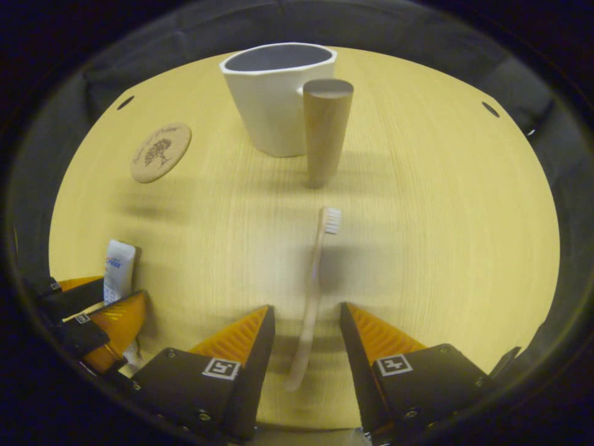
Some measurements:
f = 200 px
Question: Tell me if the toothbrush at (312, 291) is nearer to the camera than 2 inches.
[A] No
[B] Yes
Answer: [A] No

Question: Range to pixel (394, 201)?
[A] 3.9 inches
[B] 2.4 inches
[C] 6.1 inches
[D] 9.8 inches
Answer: [C] 6.1 inches

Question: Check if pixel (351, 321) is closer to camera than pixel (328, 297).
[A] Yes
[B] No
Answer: [A] Yes

